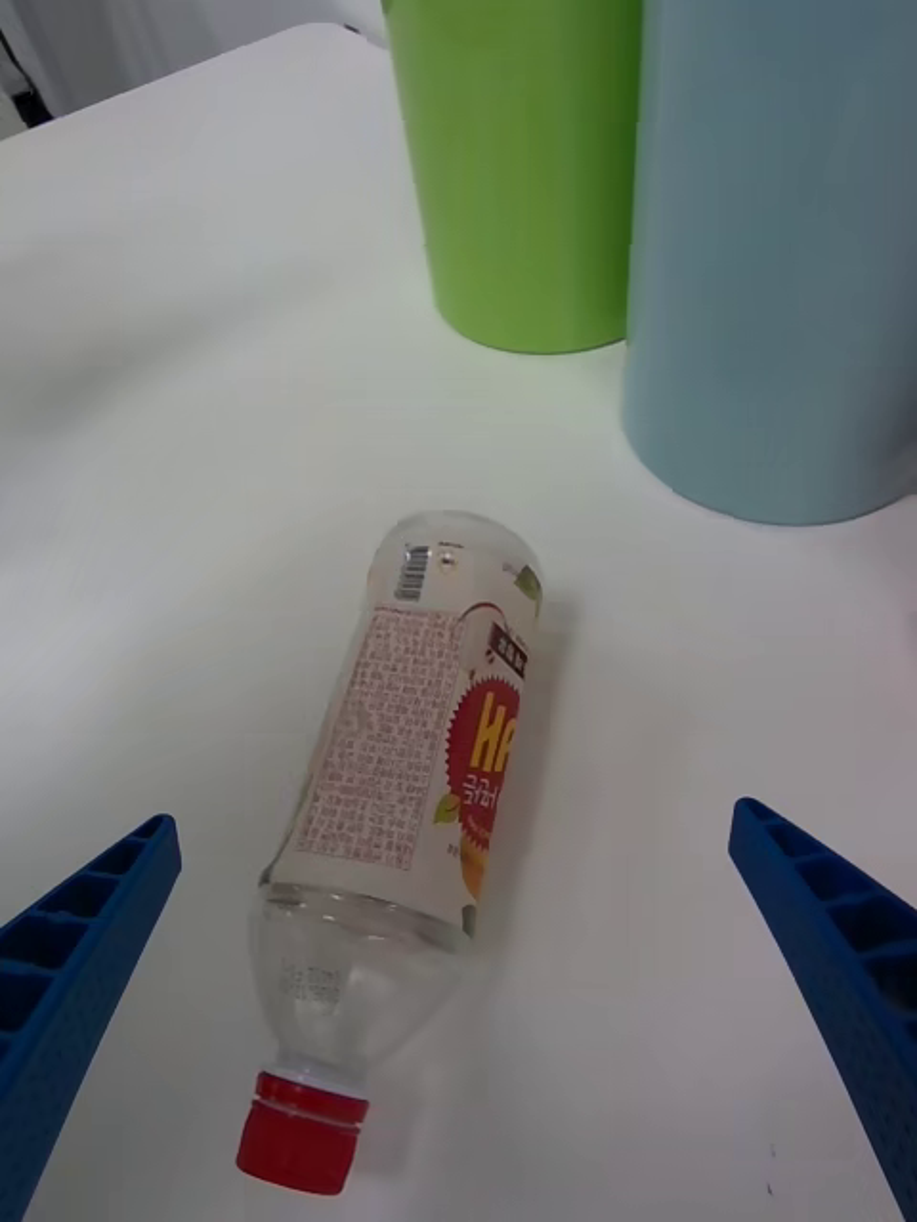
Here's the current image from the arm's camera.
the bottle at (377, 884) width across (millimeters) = 61
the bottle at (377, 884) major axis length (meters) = 0.208
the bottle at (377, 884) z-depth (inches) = 8.2
